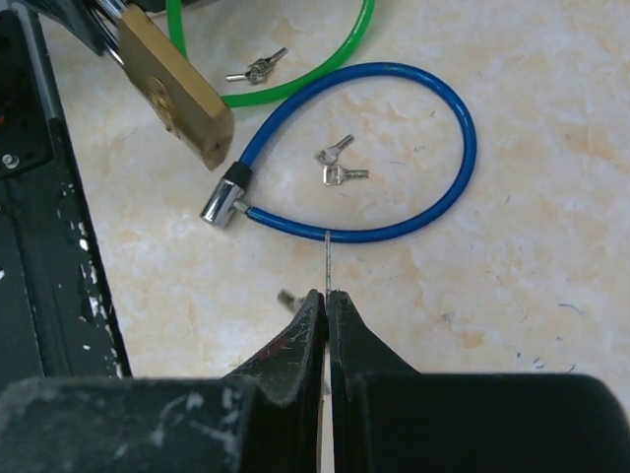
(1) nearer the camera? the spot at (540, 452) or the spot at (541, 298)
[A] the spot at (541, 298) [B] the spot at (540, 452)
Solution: B
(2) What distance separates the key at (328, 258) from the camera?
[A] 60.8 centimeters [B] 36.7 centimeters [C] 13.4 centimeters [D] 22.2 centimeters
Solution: B
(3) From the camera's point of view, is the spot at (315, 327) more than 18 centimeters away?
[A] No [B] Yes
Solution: A
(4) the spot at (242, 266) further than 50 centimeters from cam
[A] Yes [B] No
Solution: B
